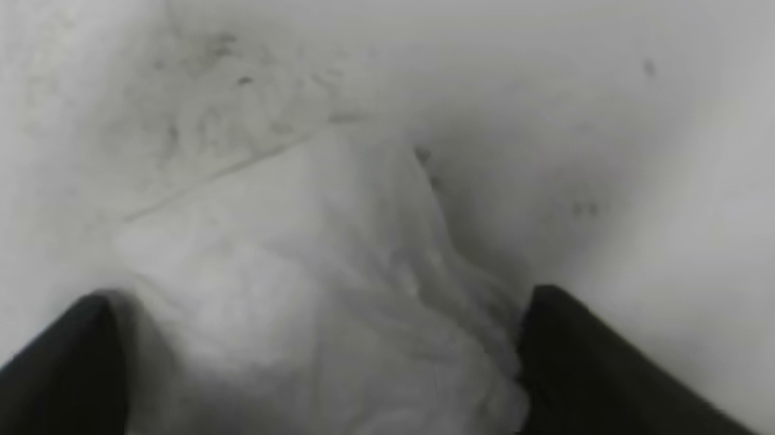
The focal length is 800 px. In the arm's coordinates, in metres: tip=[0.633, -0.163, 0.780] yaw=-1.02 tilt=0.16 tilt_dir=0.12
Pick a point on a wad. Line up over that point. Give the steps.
Wad: pixel (329, 352)
Spot straight below the gripper: (322, 361)
Offset right in the picture: about -0.001 m
Offset up in the picture: about 0.011 m
Picture right, in the arm's axes = (cos(yaw), sin(yaw)) = (cos(-1.02), sin(-1.02)) = (0.523, -0.852)
Picture up, in the arm's axes = (-sin(yaw), cos(yaw)) = (0.852, 0.523)
Move = offset right * picture right + offset up * picture up = -0.001 * (0.523, -0.852) + 0.011 * (0.852, 0.523) = (0.009, 0.007) m
New position = tip + move = (0.633, -0.163) + (0.009, 0.007) = (0.642, -0.156) m
Distance to move = sqrt(0.009^2 + 0.007^2) = 0.011 m
Lined up already (within 0.02 m)? 0.011 < 0.02, so yes
